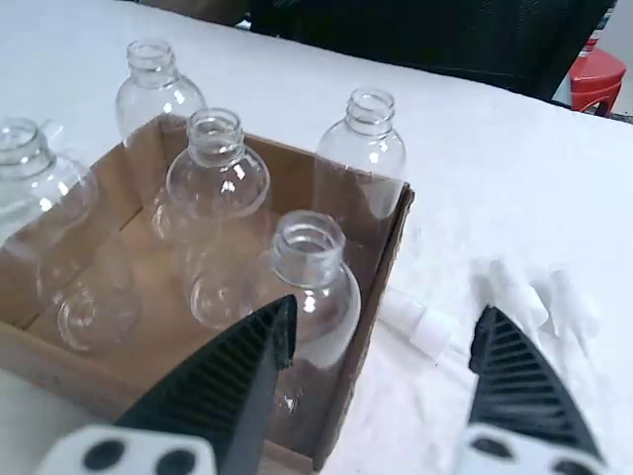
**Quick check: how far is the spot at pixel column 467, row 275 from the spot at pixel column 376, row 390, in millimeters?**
95 millimeters.

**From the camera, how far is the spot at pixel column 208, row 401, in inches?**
3.5 inches.

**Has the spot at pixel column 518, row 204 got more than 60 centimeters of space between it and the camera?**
No.

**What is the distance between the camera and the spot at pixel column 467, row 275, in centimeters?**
26.9 centimeters.

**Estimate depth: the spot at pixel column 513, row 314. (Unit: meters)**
0.244 meters.

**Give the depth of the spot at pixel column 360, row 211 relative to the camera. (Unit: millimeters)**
211 millimeters.

